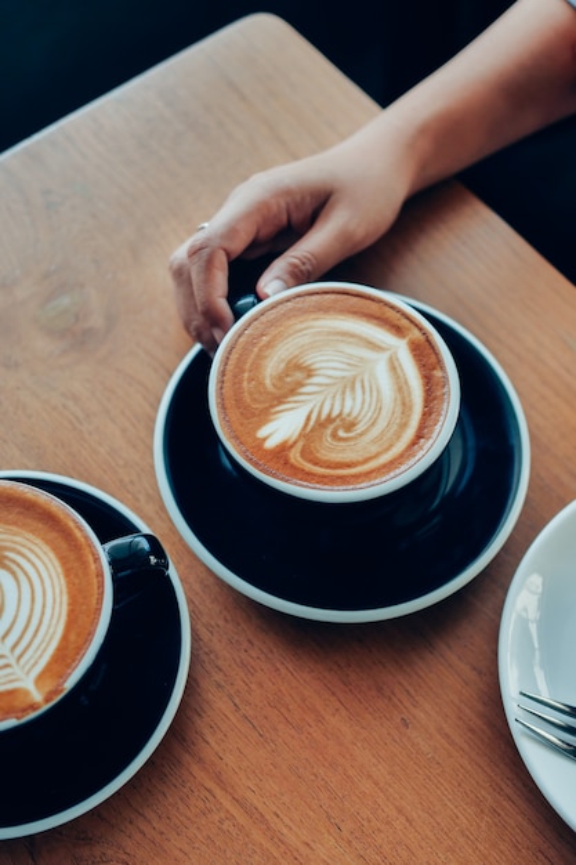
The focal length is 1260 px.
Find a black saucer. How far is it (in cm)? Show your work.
Pixel: (351, 536)
Opposite edges: (171, 517), (525, 492)
Size in the image = sqrt((525 - 171)**2 + (517 - 492)**2) = 355 px
True size ~ 14.7 cm
Distance = focal length * true size / size in the image = 1260 * 14.7 / 355 = 52.2 cm
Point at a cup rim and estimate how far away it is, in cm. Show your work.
Pixel: (355, 491)
Opposite edges: (209, 386), (457, 419)
Size in the image = sqrt((457 - 209)**2 + (419 - 386)**2) = 250 px
True size ~ 9.6 cm
Distance = focal length * true size / size in the image = 1260 * 9.6 / 250 = 48.4 cm
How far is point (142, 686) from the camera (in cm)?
49.2
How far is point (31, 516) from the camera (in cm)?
48.1
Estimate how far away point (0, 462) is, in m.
0.560
